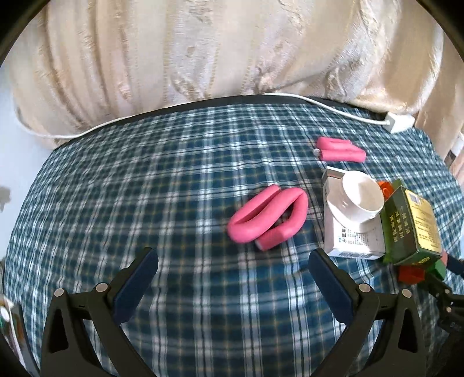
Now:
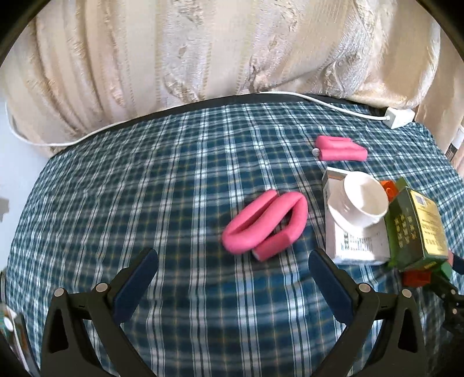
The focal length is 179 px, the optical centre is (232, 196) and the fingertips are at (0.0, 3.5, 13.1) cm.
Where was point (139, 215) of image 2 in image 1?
[146, 206]
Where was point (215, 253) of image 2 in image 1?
[219, 242]
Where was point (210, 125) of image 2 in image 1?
[215, 123]
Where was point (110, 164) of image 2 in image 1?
[117, 156]
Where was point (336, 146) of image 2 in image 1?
[336, 147]
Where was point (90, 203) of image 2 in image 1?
[96, 194]
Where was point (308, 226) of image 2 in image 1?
[308, 220]
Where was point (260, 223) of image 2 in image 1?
[262, 215]
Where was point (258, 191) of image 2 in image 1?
[261, 186]
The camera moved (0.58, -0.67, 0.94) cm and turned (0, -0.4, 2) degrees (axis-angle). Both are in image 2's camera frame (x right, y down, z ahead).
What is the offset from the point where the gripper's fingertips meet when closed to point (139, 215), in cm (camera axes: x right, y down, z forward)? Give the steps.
Match in image 1: (146, 206)
Lens distortion: too large to triangulate
Depth by eye ≈ 17.8 cm
Right of the camera ≈ -10.3 cm
Down from the camera ≈ 2.2 cm
From the fingertips = (right, down, depth) − fingertips = (-10.3, 2.2, 17.8) − (0.0, 3.5, 13.1) = (-10.3, -1.3, 4.7) cm
Would the fingertips close on that exact spot? no
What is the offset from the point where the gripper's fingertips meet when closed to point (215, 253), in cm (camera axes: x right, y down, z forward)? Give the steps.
Match in image 1: (219, 242)
Lens distortion: small
With the camera's turn undone = (219, 242) rotated by (0, 0.4, -2) degrees = (222, 242)
Parallax in y = 242 − 253 = -11 px
Pixels from centre = 242 − 196 = 46 px
Depth = (focal length × move down − pixels from centre × move ahead) ÷ parallax = (179 × (-0.67) − 46 × 0.94) ÷ (-11) = (-119.93 − 43.24) ÷ (-11) = -163.17 ÷ (-11) = 14.8 cm
Right of the camera ≈ -1.5 cm
Down from the camera ≈ 4.9 cm
From the fingertips = (right, down, depth) − fingertips = (-1.5, 4.9, 14.8) − (0.0, 3.5, 13.1) = (-1.5, 1.4, 1.7) cm
Would the fingertips close on that exact spot? no
